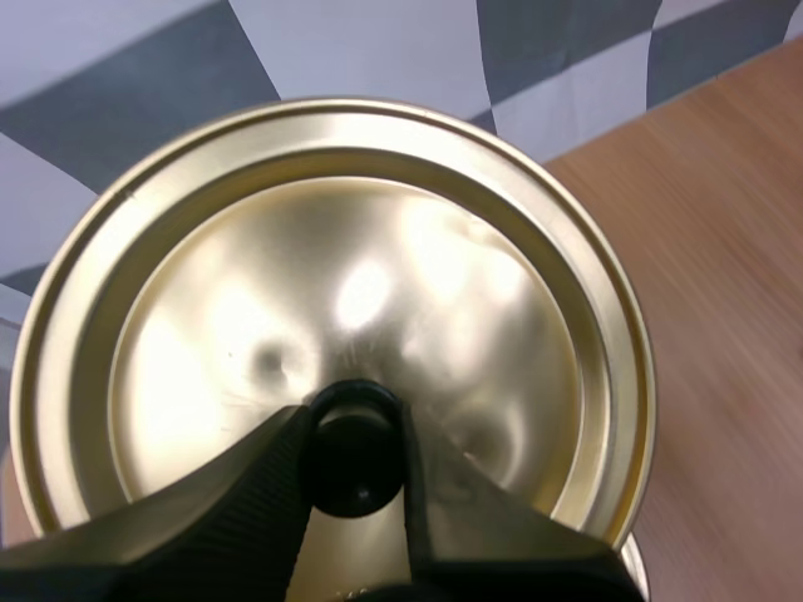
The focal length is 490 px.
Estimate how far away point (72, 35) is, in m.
0.28
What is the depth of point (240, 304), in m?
0.15
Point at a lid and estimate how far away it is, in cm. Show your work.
Pixel: (305, 245)
Edge pixels: (30, 311), (644, 327)
Size in pixels = √((644 − 30)² + (327 − 311)²) = 614 px
Actual size ≈ 17.8 cm
Distance = focal length × actual size / size in pixels = 490 × 17.8 / 614 = 14.2 cm
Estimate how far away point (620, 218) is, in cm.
43.8
